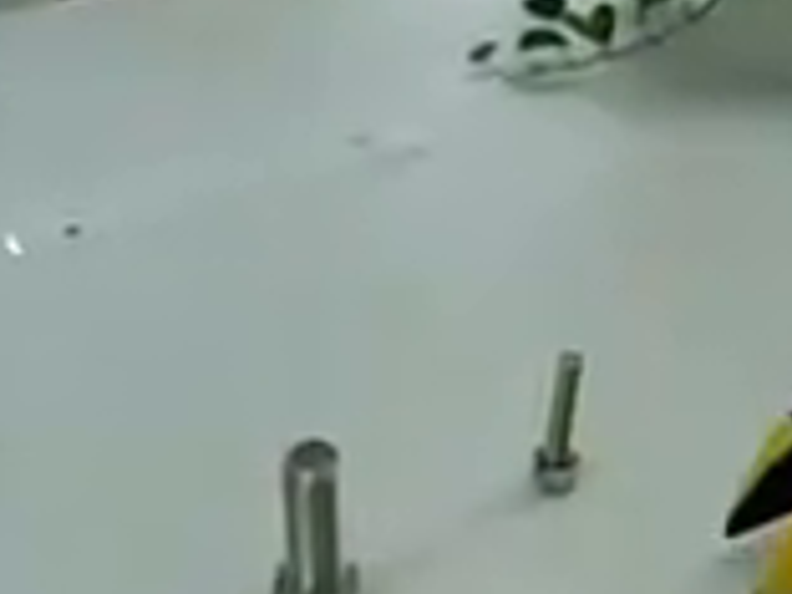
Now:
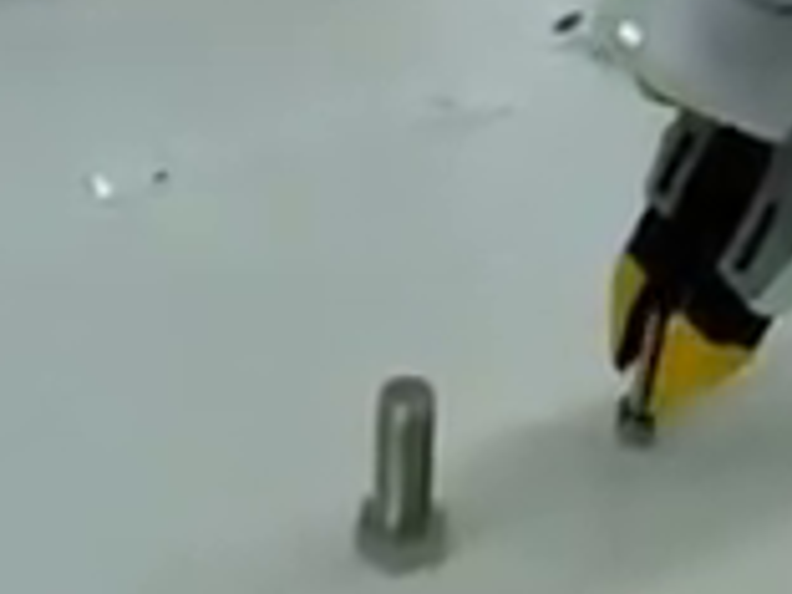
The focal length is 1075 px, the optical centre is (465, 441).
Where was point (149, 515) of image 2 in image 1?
[68, 589]
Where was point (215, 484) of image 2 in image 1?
[133, 554]
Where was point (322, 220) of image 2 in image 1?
[237, 272]
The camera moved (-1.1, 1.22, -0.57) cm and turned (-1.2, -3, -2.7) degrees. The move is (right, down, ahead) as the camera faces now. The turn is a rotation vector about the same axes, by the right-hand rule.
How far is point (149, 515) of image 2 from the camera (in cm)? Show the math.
In image 1: (68, 589)
Lens distortion: too large to triangulate
Depth ~ 38.4 cm
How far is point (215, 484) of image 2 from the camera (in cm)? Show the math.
In image 1: (133, 554)
Lens distortion: too large to triangulate
Depth ~ 40.0 cm
